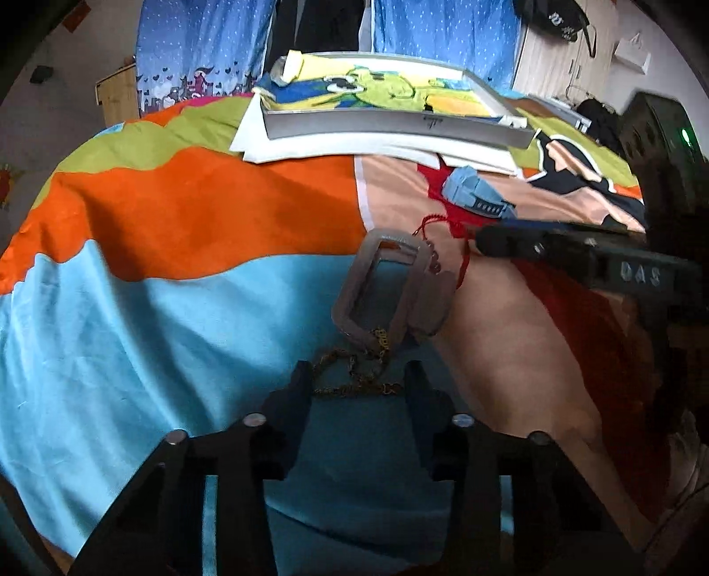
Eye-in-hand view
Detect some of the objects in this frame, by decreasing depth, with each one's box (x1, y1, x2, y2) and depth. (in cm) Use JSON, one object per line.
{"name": "shallow grey box", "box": [261, 52, 535, 149], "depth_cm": 24.6}
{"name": "blue crumpled object", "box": [442, 166, 517, 219], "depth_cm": 24.6}
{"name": "red string", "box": [413, 214, 471, 289], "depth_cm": 23.5}
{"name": "metal chain", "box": [313, 328, 403, 398], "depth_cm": 12.8}

